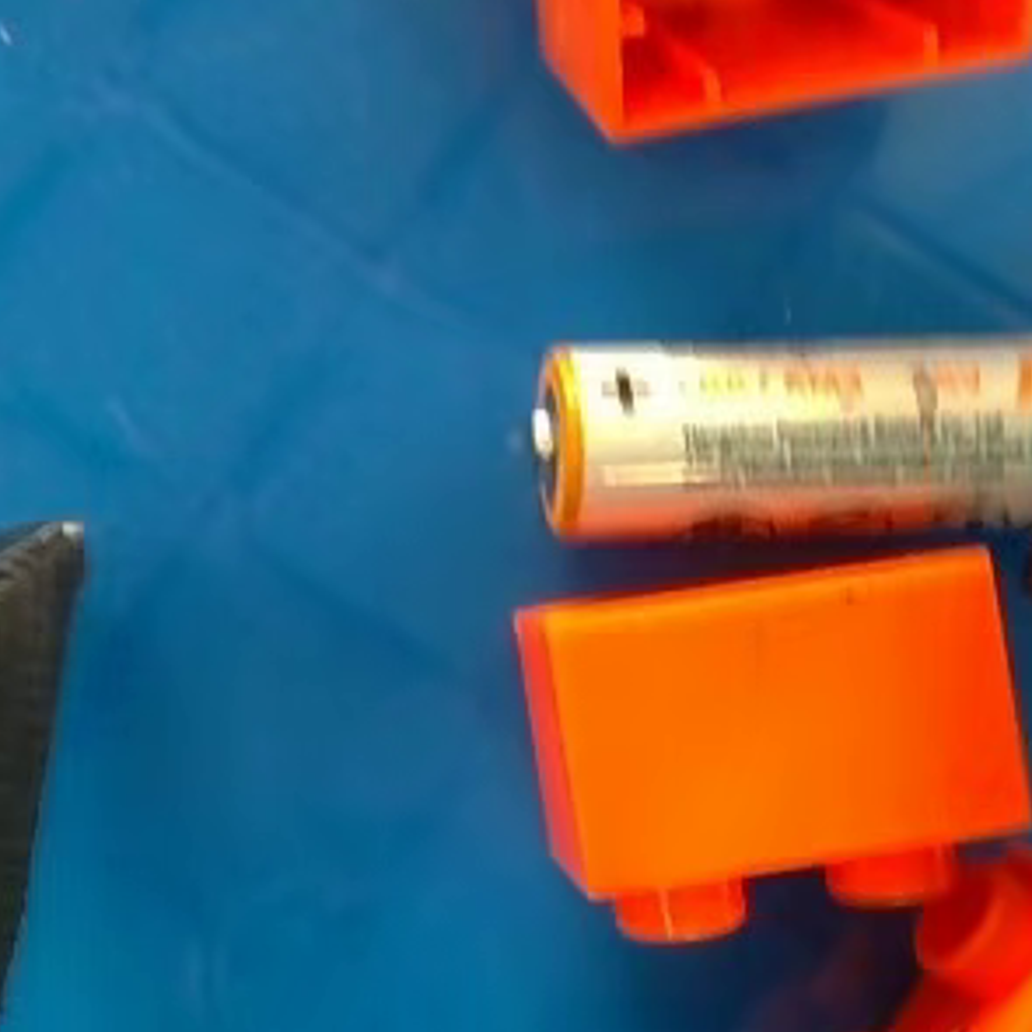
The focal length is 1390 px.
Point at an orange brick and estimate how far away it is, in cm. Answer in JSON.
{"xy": [774, 722], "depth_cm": 9.9}
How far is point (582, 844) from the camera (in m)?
0.098
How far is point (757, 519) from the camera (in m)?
0.106
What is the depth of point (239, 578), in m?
0.114
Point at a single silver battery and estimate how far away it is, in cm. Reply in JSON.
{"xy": [879, 435], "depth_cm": 10.4}
